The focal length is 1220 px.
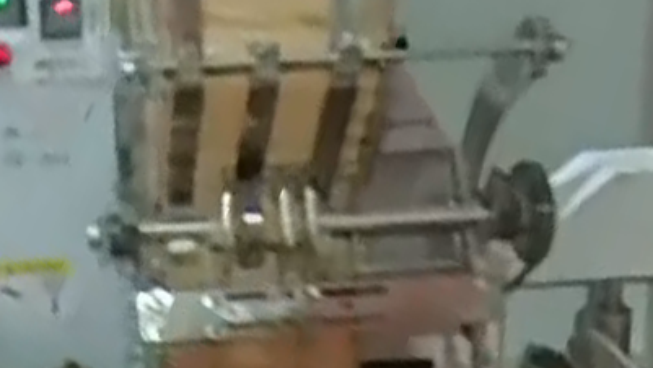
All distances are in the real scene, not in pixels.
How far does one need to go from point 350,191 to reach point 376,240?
0.287 feet

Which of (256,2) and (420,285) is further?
(256,2)

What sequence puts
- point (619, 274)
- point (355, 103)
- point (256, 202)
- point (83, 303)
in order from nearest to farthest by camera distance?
point (355, 103) < point (256, 202) < point (83, 303) < point (619, 274)

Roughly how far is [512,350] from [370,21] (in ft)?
2.004

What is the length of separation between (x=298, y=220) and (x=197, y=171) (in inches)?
4.55

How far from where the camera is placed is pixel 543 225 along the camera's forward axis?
131.9cm

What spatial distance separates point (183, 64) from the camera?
3.613 ft

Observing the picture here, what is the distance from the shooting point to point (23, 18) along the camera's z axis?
134.7 centimetres

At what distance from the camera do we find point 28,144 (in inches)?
52.57

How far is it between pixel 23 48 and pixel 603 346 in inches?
30.46

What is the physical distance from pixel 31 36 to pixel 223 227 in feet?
1.069

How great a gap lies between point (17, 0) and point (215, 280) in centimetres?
38.4

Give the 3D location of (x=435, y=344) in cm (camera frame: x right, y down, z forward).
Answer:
(12.7, 18.9, 146.1)

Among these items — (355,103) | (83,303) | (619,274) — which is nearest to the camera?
(355,103)

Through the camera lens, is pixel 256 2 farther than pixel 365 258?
Yes

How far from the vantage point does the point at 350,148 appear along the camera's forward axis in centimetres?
124.9

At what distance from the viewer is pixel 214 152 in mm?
1215

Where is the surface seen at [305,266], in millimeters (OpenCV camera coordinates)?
(-22, 86, 1285)

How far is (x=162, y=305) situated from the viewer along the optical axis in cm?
121.1

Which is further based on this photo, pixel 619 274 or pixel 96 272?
pixel 619 274

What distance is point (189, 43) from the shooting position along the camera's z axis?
3.781ft

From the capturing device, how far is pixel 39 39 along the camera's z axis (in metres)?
1.346

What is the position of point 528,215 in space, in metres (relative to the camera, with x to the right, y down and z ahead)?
(0.207, 0.033, 1.293)
